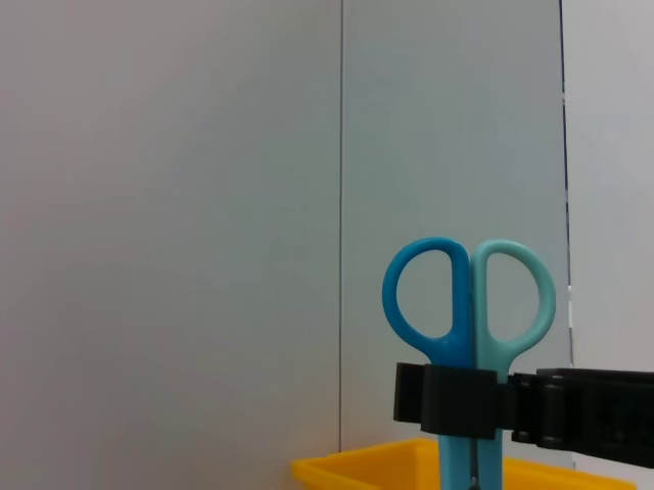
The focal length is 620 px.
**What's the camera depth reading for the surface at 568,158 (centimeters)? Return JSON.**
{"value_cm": 79.7}

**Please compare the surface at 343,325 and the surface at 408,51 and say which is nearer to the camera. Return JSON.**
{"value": "surface at 343,325"}

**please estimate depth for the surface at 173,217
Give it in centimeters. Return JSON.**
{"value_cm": 41.2}

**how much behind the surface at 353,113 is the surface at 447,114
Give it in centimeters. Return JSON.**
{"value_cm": 9.7}

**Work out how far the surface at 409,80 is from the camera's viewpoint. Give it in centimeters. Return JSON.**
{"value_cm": 59.8}

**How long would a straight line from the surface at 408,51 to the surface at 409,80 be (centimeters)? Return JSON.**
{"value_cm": 2.8}

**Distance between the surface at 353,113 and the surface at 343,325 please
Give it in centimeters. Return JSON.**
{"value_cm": 18.3}

